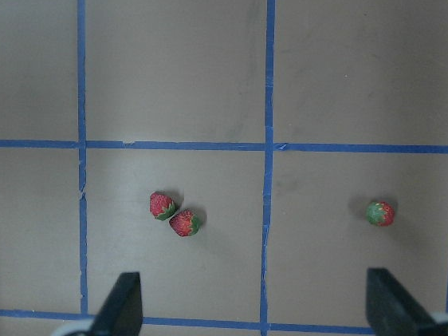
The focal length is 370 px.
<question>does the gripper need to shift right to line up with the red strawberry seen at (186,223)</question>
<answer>No.</answer>
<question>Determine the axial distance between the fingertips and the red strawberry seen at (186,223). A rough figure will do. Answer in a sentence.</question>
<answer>The fingertips would draw even with the red strawberry seen at (186,223) after a forward move of 11 in.</answer>
